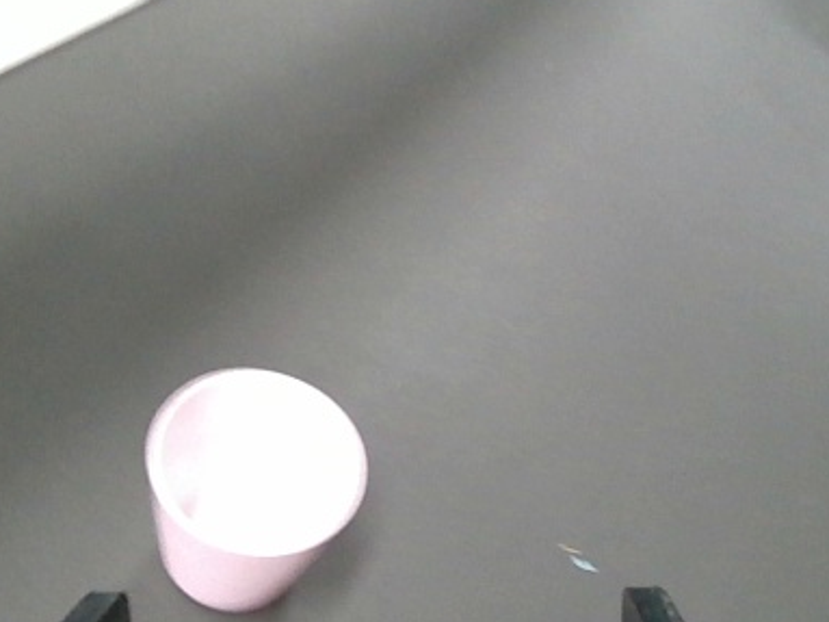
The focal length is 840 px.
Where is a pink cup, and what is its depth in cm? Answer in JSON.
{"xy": [256, 460], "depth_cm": 34.4}
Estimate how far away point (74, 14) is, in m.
0.567
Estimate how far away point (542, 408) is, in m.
0.470
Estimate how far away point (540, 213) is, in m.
0.580
